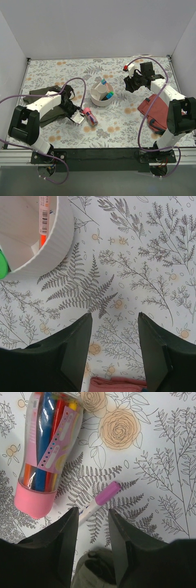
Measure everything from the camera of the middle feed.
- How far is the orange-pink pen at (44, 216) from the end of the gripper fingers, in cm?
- approx 12.4 centimetres
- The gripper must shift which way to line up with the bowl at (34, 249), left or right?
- The bowl at (34, 249)? left.
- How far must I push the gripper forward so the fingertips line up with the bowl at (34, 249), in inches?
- 4.0 inches along the approach axis.
